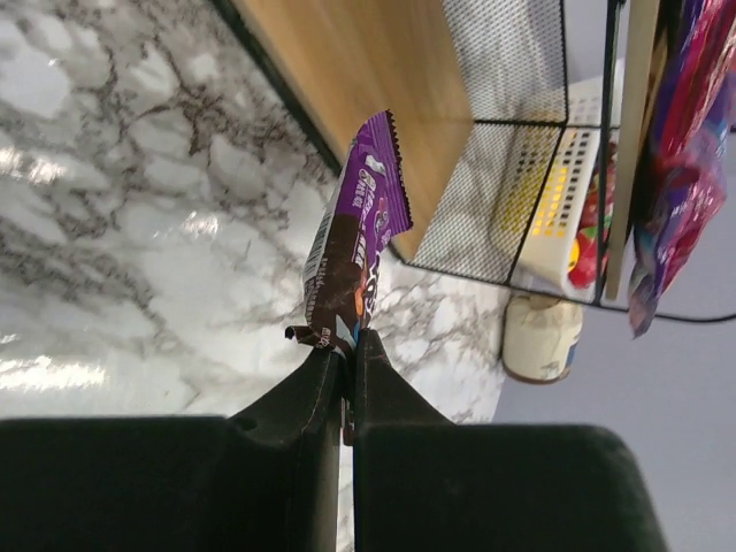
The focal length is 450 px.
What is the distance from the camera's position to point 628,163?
18.5 cm

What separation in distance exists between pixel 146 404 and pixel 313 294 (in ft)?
0.44

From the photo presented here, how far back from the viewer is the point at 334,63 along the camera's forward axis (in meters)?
0.24

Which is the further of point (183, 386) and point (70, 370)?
point (183, 386)

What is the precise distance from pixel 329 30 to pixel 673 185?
0.18 m

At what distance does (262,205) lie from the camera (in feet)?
0.80

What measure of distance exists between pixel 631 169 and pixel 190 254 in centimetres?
20.0

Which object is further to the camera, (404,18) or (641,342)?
(641,342)

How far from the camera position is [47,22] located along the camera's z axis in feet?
0.48

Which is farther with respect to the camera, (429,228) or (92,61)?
(429,228)

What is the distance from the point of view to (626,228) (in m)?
0.23

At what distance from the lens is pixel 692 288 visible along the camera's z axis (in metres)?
0.76

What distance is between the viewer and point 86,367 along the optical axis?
0.603 feet

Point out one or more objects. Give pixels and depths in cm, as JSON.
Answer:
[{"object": "shelf", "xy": [368, 81], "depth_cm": 27.1}]

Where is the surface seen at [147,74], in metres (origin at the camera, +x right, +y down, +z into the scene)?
(-0.089, -0.082, 0.177)

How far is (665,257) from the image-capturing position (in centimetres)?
20.8

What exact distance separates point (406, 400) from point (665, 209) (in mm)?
158

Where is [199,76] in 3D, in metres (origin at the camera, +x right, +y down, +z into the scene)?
(-0.075, -0.090, 0.196)
